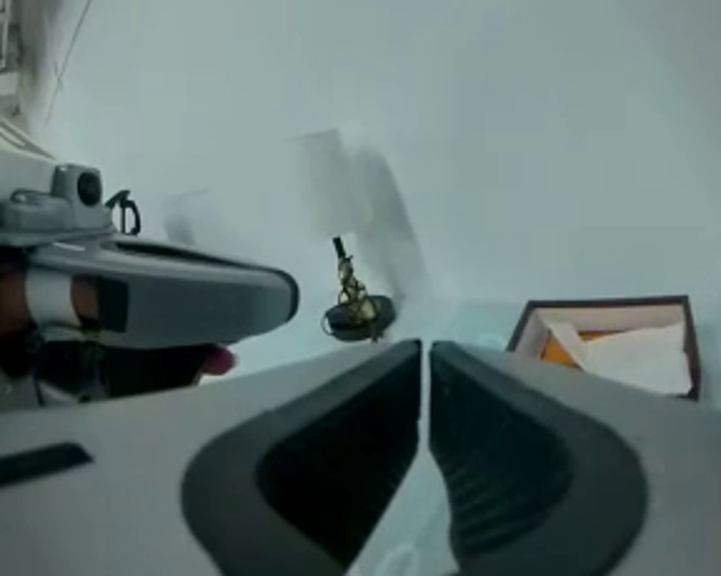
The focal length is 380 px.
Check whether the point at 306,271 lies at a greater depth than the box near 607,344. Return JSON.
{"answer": true}

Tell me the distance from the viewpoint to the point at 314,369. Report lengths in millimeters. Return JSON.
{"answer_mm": 105}

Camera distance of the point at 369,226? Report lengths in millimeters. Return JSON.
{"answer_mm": 772}

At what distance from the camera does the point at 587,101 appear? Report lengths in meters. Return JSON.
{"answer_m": 0.403}

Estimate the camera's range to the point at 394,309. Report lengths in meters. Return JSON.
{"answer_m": 0.754}

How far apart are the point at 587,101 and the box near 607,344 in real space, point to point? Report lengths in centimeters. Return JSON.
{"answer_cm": 31.6}

